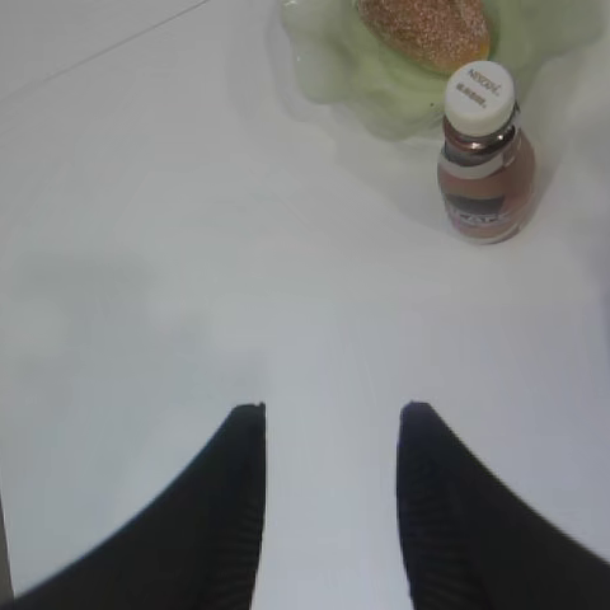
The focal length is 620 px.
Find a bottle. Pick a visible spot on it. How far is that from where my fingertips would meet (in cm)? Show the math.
Where the fingertips would meet: at (330, 449), depth ≈ 12.0 cm
Bottle: at (486, 172), depth ≈ 33.6 cm
Ahead = object depth - fingertip depth = 33.6 - 12.0 = 21.6 cm
Right of the fingertips ≈ 8.8 cm
Down from the fingertips ≈ -9.2 cm
Straight-line distance = √(ahead² + right² + down²) = √(21.6² + 8.8² + (-9.2)²) = 25.1 cm
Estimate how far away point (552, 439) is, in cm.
39.8
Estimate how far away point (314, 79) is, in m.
0.46
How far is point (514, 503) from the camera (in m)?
0.08
